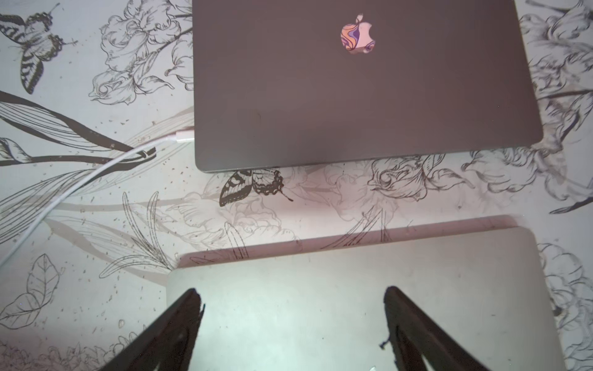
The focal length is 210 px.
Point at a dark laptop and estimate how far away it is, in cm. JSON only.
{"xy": [316, 88], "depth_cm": 18.9}
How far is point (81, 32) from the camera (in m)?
0.22
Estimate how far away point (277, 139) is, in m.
0.18
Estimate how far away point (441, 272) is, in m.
0.17
